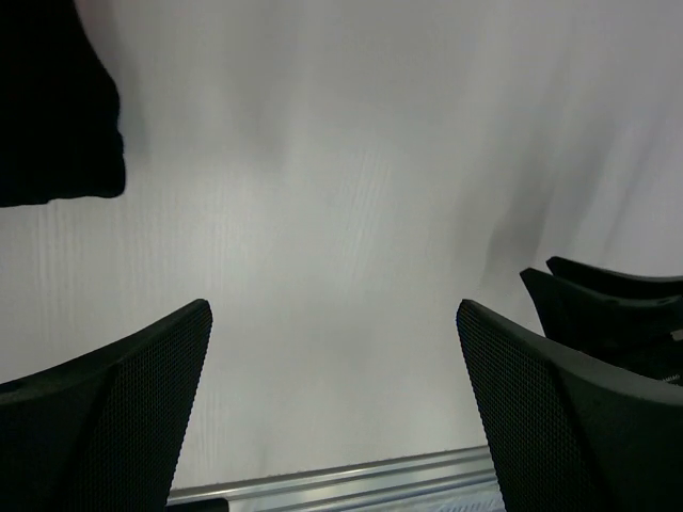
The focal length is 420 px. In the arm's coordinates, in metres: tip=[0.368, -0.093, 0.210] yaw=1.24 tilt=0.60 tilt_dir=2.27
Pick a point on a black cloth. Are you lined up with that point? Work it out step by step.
Black cloth: pixel (60, 138)
Going straight down, the gripper lands at: (250, 192)
Offset right in the image ≈ -0.110 m
Offset up in the image ≈ 0.048 m
Image right, in the arm's axes = (cos(yaw), sin(yaw)) = (cos(1.24), sin(1.24)) = (0.325, 0.946)
Image up, in the arm's axes = (-sin(yaw), cos(yaw)) = (-0.946, 0.325)
Move = offset right × image right + offset up × image up = -0.110 × (0.325, 0.946) + 0.048 × (-0.946, 0.325) = (-0.081, -0.088) m
Target = tip + move = (0.368, -0.093) + (-0.081, -0.088) = (0.287, -0.181) m
Length of the move = √((-0.081)² + (-0.088)²) = 0.120 m
Lined up (within 0.02 m)? 0.120 ≥ 0.02, so no
